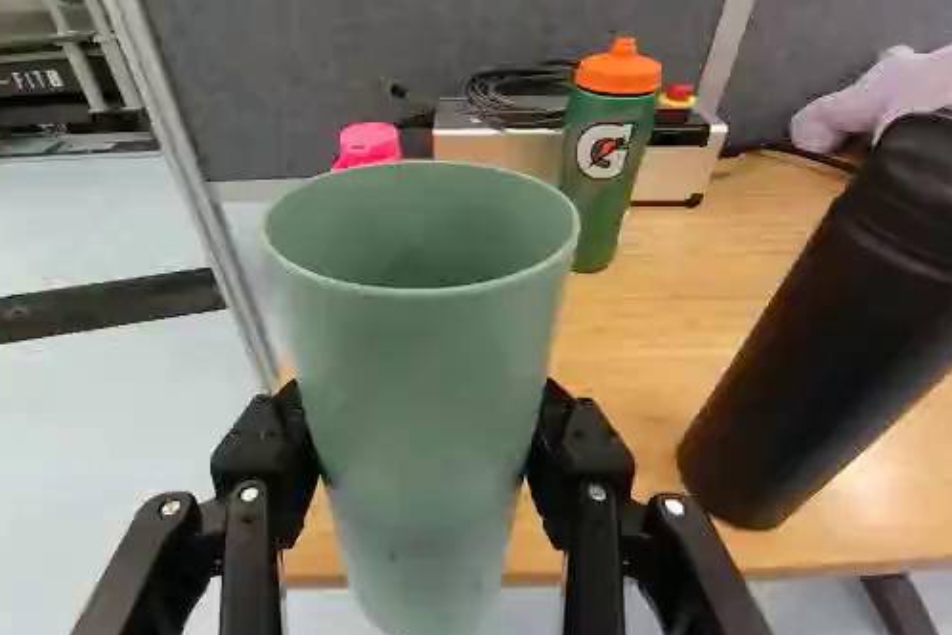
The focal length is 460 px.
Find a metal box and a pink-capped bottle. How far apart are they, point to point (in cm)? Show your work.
Metal box: pixel (497, 146), depth ~ 55.5 cm
Pink-capped bottle: pixel (367, 146), depth ~ 35.8 cm
Offset in the image plane ~ 14.8 cm
Depth offset = 55.5 - 35.8 = 19.7 cm
Total distance = sqrt(offset in the image plane**2 + depth offset**2) = sqrt(14.8**2 + 19.7**2) = 24.6 cm
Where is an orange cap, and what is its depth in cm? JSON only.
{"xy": [620, 69], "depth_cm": 37.3}
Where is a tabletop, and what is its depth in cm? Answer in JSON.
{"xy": [656, 370], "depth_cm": 38.9}
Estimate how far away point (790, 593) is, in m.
0.811
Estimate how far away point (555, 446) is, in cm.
13.9
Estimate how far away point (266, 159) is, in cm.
79.4
